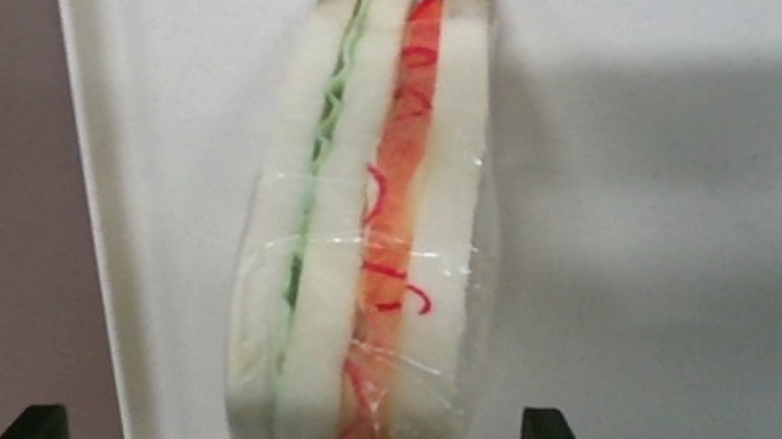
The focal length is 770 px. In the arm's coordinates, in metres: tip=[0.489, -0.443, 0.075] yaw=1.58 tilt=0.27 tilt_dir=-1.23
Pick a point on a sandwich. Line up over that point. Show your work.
Sandwich: pixel (364, 320)
Spot straight below the gripper: (301, 417)
Error right in the image ≈ 0.014 m
Error up in the image ≈ 0.025 m
Image right, in the arm's axes = (cos(yaw), sin(yaw)) = (cos(1.58), sin(1.58)) = (-0.009, 1.000)
Image up, in the arm's axes = (-sin(yaw), cos(yaw)) = (-1.000, -0.009)
Move = error right × image right + error up × image up = 0.014 × (-0.009, 1.000) + 0.025 × (-1.000, -0.009) = (-0.025, 0.014) m
Target = tip + move = (0.489, -0.443) + (-0.025, 0.014) = (0.464, -0.429) m
Distance to move = √((-0.025)² + 0.014²) = 0.029 m
Lined up already (within 0.02 m)? 0.029 ≥ 0.02, so no
